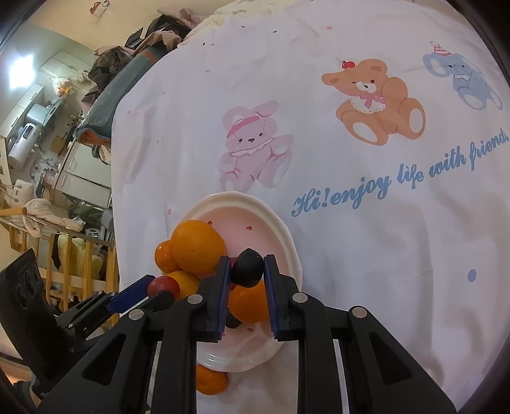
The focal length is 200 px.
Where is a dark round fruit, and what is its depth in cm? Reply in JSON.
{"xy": [247, 272], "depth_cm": 11.3}
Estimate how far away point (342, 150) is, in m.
0.166
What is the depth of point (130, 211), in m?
0.332
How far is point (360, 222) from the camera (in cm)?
14.3
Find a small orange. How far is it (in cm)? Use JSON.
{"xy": [247, 302], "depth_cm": 15.3}
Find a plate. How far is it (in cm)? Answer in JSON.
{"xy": [243, 219], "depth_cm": 21.2}
